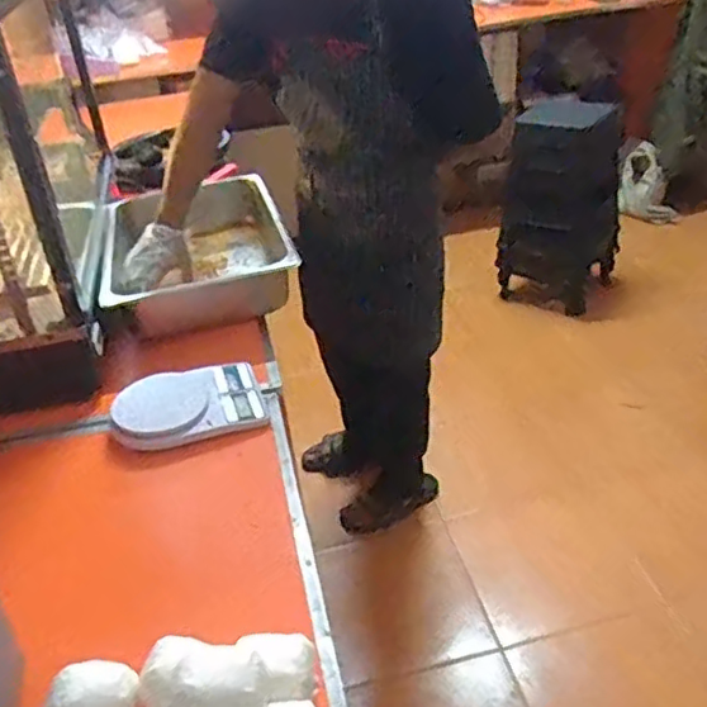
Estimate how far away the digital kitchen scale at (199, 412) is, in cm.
111.0
